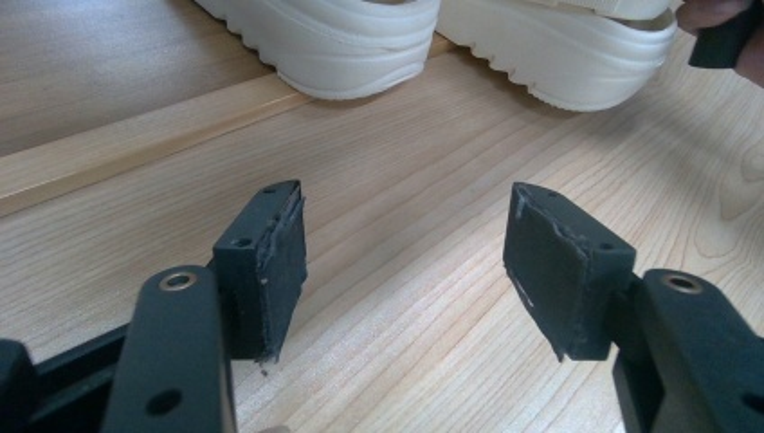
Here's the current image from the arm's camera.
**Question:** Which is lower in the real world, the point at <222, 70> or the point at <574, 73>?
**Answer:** the point at <222, 70>

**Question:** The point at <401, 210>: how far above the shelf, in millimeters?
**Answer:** about 0mm

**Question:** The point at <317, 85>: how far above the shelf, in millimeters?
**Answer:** about 19mm

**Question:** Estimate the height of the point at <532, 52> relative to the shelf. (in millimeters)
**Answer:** about 28mm

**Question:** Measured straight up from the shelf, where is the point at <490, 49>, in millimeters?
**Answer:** about 16mm

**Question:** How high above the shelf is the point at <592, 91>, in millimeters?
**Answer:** about 32mm

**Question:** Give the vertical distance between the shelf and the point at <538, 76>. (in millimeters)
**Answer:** about 18mm

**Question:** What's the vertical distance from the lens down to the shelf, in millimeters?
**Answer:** about 152mm

